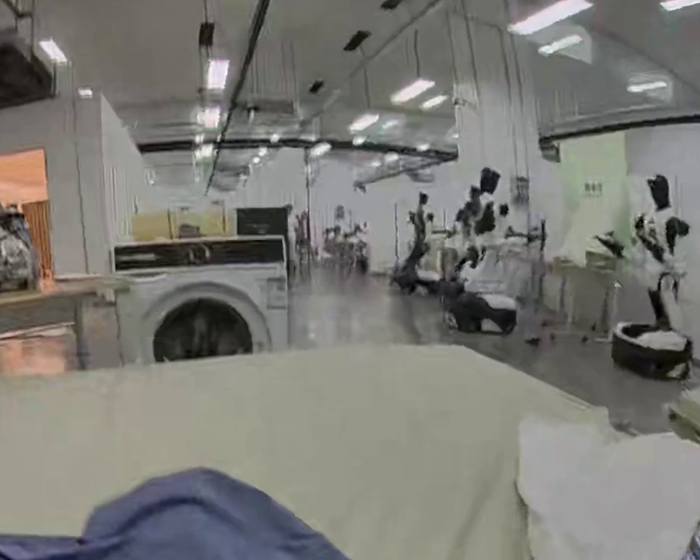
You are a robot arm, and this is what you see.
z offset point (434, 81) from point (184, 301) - 6.12 meters
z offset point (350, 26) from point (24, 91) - 3.45 meters
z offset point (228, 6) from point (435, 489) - 6.66 meters
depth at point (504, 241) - 4.40 meters
